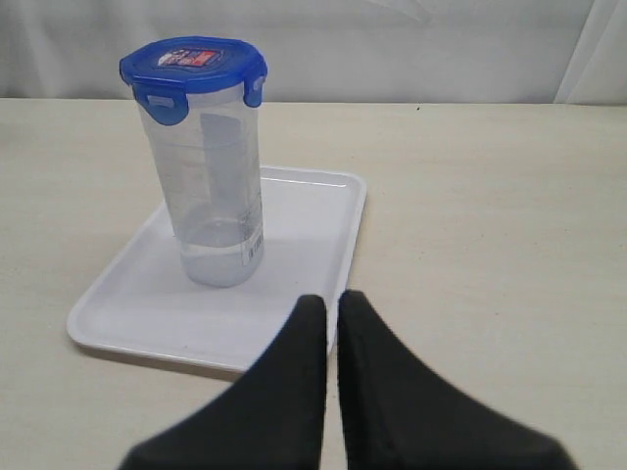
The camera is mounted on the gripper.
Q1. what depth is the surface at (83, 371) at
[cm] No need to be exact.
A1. 33 cm.

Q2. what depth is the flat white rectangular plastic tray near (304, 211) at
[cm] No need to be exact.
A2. 48 cm.

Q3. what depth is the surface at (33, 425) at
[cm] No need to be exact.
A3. 30 cm.

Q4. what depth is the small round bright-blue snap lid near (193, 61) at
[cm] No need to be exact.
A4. 30 cm.

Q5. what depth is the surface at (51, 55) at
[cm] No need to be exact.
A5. 68 cm.

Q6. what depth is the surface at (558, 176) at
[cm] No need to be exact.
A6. 54 cm.

